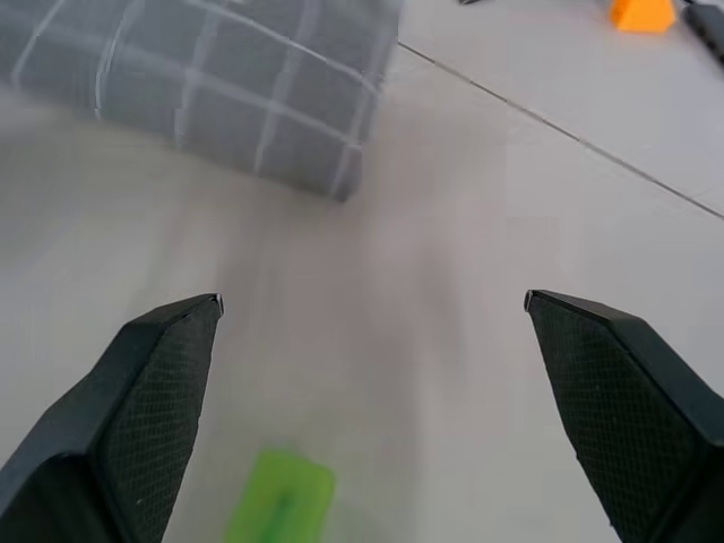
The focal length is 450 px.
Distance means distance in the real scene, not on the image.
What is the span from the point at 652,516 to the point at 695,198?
0.834 ft

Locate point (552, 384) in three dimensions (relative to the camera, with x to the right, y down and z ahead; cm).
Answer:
(4.1, 2.3, 9.2)

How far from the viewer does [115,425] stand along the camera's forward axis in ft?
0.19

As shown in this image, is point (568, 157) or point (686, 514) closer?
point (686, 514)

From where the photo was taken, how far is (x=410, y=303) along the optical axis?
0.18 metres

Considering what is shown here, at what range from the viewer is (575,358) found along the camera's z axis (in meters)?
0.08

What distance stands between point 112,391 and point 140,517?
1.9 cm

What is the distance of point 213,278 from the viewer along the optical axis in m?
0.16

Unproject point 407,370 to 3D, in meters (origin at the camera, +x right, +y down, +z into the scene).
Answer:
(0.019, 0.036, 0.162)

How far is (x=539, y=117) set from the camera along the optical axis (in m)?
0.27

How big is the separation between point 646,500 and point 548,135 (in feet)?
0.79

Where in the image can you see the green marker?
(278, 499)

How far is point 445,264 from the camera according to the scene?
0.19m

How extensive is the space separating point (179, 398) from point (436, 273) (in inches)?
5.14

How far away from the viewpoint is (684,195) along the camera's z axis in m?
0.25

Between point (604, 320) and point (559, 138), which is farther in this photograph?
point (559, 138)

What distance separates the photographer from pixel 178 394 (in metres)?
0.07

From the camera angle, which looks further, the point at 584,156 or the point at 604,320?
the point at 584,156
